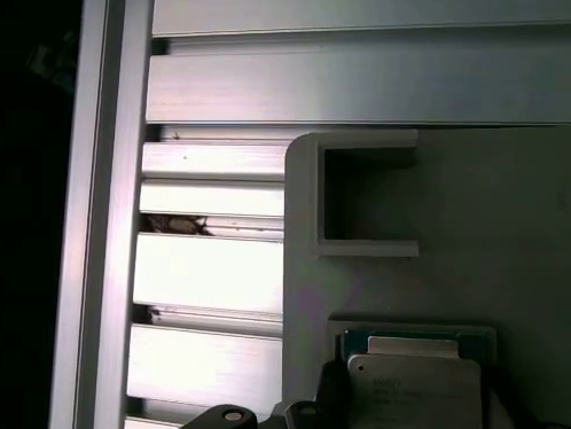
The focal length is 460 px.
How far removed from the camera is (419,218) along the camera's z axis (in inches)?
6.55

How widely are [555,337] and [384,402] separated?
6.7 centimetres

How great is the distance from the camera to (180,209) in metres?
0.20

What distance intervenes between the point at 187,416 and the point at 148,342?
0.04 meters

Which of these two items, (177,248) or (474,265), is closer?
(474,265)

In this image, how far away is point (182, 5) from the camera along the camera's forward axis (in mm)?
201

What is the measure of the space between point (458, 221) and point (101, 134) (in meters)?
0.15

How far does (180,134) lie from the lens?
7.94 inches

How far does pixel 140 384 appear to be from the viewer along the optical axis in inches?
7.55

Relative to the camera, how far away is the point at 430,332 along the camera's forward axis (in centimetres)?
15.0

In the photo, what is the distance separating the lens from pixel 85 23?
8.08 inches

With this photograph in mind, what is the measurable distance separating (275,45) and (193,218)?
0.08 m

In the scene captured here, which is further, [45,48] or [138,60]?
[45,48]

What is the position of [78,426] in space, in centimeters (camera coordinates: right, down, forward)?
(-8.9, 9.1, 19.3)

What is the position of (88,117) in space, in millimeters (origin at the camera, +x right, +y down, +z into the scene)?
(-88, -43, 200)

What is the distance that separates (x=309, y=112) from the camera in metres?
0.19

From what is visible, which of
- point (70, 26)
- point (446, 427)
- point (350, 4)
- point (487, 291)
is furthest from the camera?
point (70, 26)

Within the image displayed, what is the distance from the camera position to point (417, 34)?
0.587 feet

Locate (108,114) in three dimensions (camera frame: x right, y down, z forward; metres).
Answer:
(-0.079, -0.045, 0.201)

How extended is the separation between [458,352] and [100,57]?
18.7 centimetres

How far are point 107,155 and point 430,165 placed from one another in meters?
0.14

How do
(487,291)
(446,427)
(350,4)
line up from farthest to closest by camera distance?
(350,4) → (487,291) → (446,427)

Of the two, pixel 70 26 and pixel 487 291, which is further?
pixel 70 26
